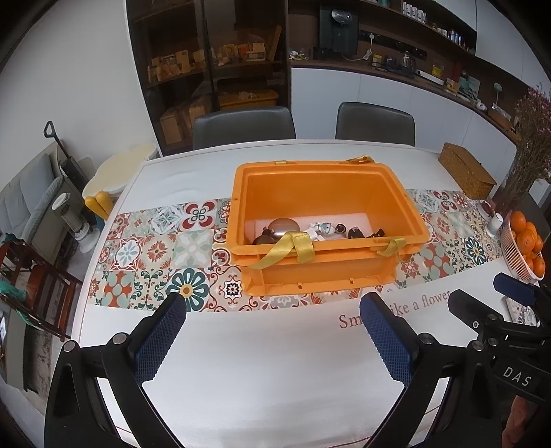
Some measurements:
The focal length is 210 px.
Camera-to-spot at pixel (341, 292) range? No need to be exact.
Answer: 14 inches
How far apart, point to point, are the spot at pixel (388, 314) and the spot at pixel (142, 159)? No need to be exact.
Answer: 63 inches
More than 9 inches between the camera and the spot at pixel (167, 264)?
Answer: Yes
